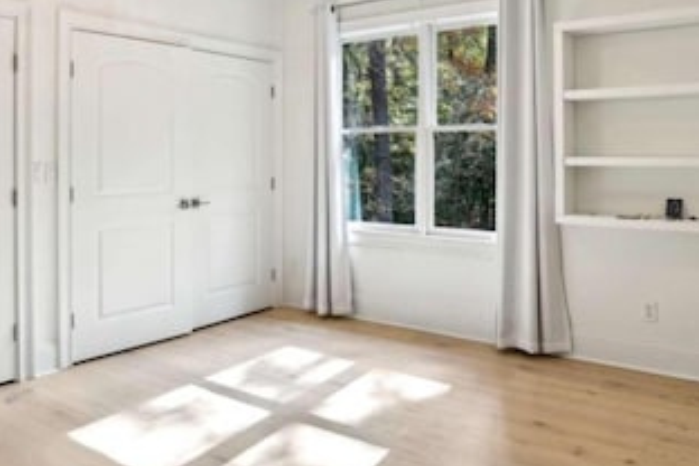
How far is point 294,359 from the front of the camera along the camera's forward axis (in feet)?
13.3

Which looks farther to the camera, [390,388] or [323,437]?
[390,388]

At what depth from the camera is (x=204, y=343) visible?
4.37 m

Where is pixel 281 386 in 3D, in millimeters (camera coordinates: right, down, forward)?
(-378, 812, 3592)

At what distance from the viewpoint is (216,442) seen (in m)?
2.92

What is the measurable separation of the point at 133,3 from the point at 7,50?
0.93 metres

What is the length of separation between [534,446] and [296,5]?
3695mm

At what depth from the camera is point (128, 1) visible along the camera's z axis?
3.98 metres

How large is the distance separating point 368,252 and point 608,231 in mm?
1729

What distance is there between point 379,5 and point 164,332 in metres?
2.78

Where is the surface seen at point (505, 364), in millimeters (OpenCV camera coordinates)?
(925, 768, 4062)

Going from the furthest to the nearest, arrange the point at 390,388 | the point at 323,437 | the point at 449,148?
the point at 449,148
the point at 390,388
the point at 323,437

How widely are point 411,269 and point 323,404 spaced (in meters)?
1.67

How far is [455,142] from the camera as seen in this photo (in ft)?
15.0

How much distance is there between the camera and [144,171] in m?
4.19

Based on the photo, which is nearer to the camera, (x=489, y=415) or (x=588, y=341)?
(x=489, y=415)

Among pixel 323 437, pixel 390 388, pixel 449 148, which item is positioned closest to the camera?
pixel 323 437

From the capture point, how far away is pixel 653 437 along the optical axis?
305 centimetres

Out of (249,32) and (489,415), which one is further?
(249,32)

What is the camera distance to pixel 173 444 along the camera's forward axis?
2884 mm

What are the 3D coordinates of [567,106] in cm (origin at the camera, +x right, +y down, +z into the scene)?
(131, -78, 394)

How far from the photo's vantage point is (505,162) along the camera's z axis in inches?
165

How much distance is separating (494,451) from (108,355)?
242 centimetres
